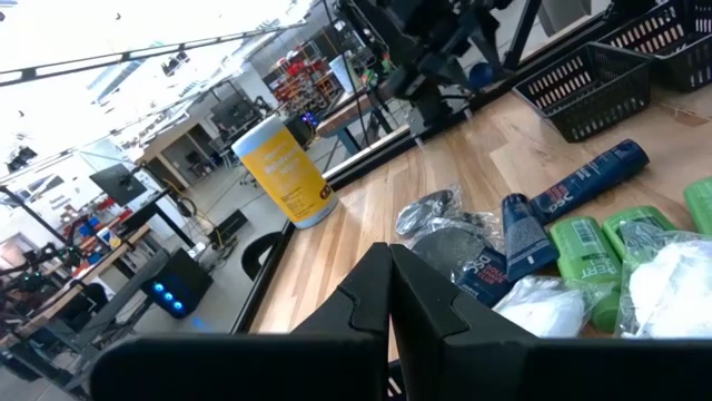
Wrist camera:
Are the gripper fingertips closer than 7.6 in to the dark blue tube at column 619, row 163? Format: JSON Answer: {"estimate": false}
